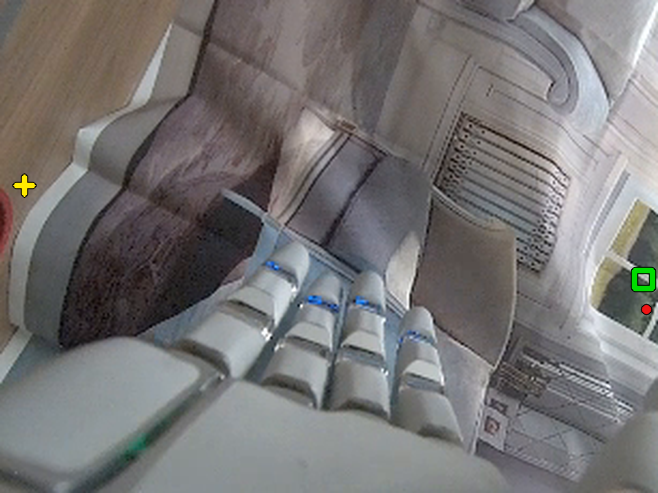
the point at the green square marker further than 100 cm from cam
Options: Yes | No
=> No
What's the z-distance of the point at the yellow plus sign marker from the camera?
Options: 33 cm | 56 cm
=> 56 cm
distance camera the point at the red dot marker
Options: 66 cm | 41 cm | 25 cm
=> 66 cm
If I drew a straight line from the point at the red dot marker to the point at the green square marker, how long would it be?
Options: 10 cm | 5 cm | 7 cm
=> 5 cm
